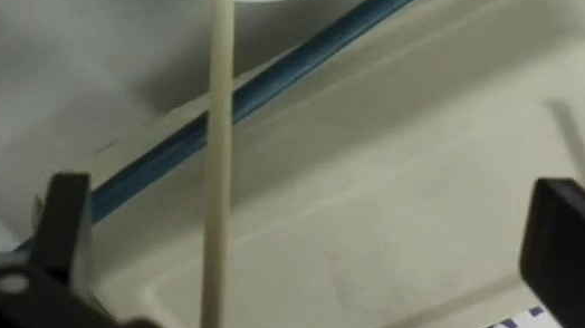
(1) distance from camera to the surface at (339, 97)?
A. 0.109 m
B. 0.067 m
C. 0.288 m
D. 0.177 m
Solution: C
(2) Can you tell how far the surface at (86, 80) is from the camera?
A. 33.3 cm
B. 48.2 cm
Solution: A
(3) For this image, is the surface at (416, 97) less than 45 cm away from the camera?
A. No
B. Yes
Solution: B
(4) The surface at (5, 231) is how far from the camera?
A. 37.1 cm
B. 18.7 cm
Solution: A
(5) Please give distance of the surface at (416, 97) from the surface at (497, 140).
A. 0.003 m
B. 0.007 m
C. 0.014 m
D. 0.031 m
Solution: D
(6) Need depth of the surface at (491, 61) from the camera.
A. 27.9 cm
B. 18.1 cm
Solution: A
